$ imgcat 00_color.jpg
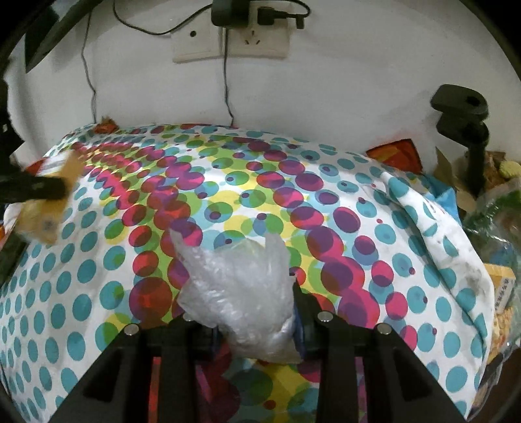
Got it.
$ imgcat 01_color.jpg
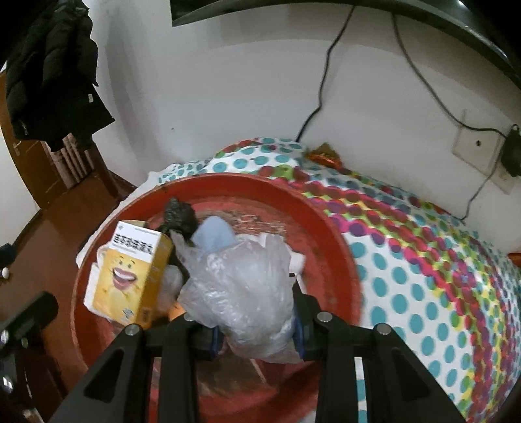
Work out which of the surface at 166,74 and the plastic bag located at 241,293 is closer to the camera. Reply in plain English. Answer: The plastic bag located at 241,293.
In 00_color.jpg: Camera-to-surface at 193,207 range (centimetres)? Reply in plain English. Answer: Approximately 17.5 cm.
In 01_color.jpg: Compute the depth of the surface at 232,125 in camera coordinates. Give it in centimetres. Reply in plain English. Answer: That's 44.3 cm.
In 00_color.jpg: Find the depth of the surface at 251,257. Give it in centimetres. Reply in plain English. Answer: 8.2 cm, roughly.
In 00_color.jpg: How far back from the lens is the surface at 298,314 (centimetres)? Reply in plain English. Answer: 7.6 cm from the camera.
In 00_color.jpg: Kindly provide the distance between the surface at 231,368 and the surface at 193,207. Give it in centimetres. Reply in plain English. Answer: Best guess: 13.5 cm.
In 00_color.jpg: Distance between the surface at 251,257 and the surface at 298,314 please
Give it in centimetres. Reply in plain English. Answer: 3.1 cm or so.
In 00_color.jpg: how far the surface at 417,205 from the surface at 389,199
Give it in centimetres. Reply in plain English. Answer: That's roughly 4.5 cm.
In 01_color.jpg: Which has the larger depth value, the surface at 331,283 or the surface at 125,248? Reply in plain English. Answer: The surface at 331,283 is the more distant one.
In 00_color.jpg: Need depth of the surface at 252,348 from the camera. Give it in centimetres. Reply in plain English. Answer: 7.1 cm, roughly.
